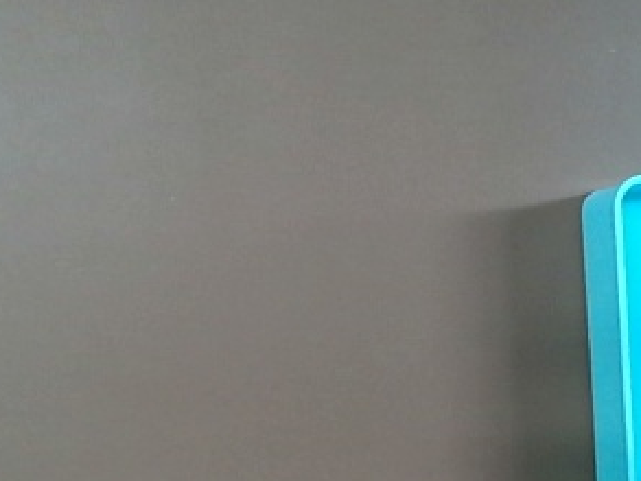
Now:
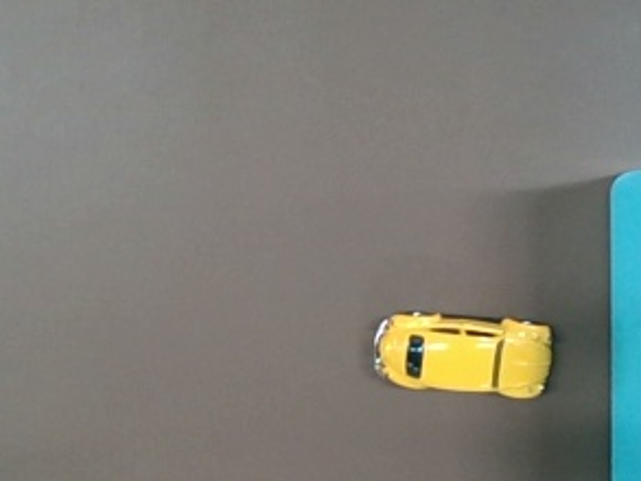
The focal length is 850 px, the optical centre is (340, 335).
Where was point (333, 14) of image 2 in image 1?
[312, 49]
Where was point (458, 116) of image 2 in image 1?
[435, 143]
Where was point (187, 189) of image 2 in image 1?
[177, 220]
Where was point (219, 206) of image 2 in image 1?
[209, 236]
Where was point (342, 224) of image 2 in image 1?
[327, 249]
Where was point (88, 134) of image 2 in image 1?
[81, 170]
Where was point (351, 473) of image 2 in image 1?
out of view
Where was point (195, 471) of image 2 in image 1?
out of view
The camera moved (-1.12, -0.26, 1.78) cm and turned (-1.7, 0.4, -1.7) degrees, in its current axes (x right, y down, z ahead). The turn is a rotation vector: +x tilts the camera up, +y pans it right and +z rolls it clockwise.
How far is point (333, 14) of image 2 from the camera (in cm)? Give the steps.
Match in image 1: (312, 49)
Lens distortion: small
Corrected for the turn = (312, 49) rotated by (1.7, -0.4, 1.7) degrees = (315, 20)
Disparity in x = 315 - 333 = -18 px
Pixels from centre = 315 - 340 = -25 px
Depth = (focal length * move right - pixels from centre * move ahead) / disparity = (850 * (-1.12) - (-25) * 1.78) / (-18) = (-952 - (-44.5)) / (-18) = -907.5 / (-18) = 50.4 cm
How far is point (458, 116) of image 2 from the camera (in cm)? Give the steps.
Match in image 1: (435, 143)
Lens distortion: small
Corrected for the turn = (435, 143) rotated by (1.7, -0.4, 1.7) degrees = (436, 119)
Disparity in x = 436 - 458 = -22 px
Pixels from centre = 436 - 340 = 96 px
Depth = (focal length * move right - pixels from centre * move ahead) / disparity = (850 * (-1.12) - 96 * 1.78) / (-22) = (-952 - 170.88) / (-22) = -1122.88 / (-22) = 51.0 cm
